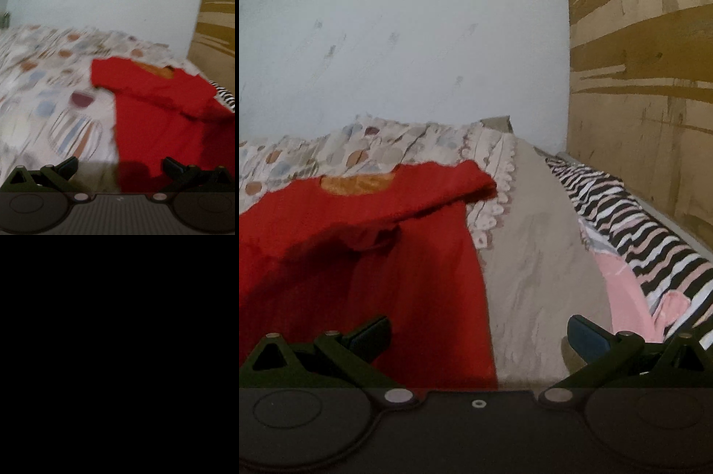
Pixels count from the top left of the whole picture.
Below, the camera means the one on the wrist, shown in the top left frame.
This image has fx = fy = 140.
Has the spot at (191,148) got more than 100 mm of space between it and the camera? yep
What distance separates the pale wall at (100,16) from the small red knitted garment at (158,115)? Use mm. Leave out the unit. 1409
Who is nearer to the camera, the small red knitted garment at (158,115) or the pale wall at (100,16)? small red knitted garment
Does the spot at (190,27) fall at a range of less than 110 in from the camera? yep
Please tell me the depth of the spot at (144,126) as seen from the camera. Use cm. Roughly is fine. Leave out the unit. 20
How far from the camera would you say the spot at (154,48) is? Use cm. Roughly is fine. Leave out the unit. 63
